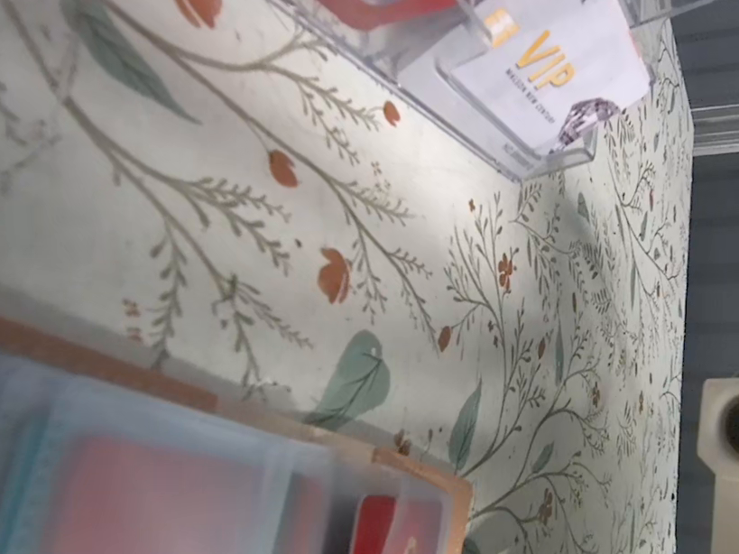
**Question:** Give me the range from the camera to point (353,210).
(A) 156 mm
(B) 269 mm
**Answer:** A

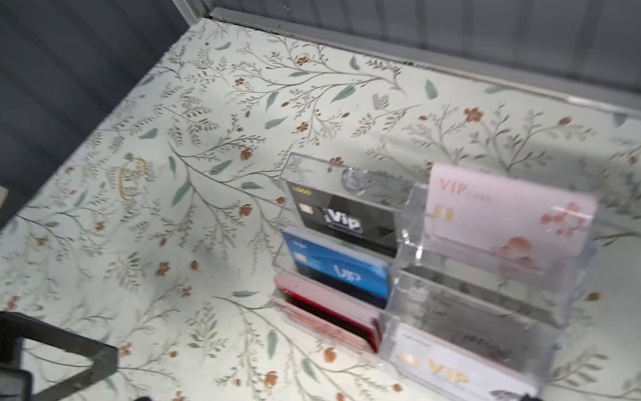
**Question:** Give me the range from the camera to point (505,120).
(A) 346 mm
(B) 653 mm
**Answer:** A

